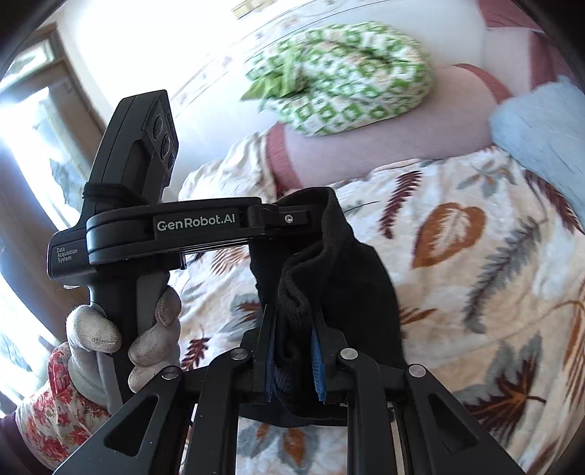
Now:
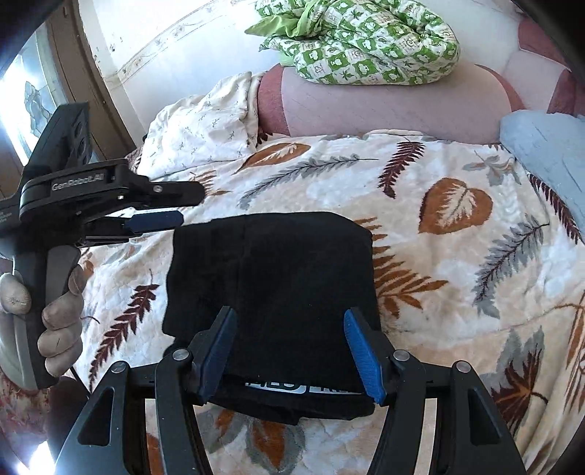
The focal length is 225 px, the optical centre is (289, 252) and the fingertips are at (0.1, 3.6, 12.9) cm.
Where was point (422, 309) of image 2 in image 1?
[407, 339]
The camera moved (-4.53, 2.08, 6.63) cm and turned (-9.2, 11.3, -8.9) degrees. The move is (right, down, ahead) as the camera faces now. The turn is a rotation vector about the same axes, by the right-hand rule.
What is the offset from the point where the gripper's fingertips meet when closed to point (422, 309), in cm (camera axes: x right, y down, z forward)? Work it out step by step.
Match in image 1: (407, 339)
Lens distortion: large, but it mostly cancels out here
Without the rotation = (407, 339) rotated by (9.2, -11.3, 8.9) degrees = (341, 307)
Disparity in x = 341 - 422 = -81 px
Pixels from centre = 341 - 289 = 52 px
Depth = (focal length * move right - pixels from centre * move ahead) / disparity = (225 * (-4.53) - 52 * 6.63) / (-81) = (-1019.25 - 344.76) / (-81) = -1364.01 / (-81) = 16.8 cm
Right of the camera ≈ 11.7 cm
Down from the camera ≈ 5.1 cm
From the fingertips = (right, down, depth) - fingertips = (11.7, 5.1, 16.8) - (0.1, 3.6, 12.9) = (11.6, 1.5, 3.9) cm
Would the fingertips close on that exact spot? no
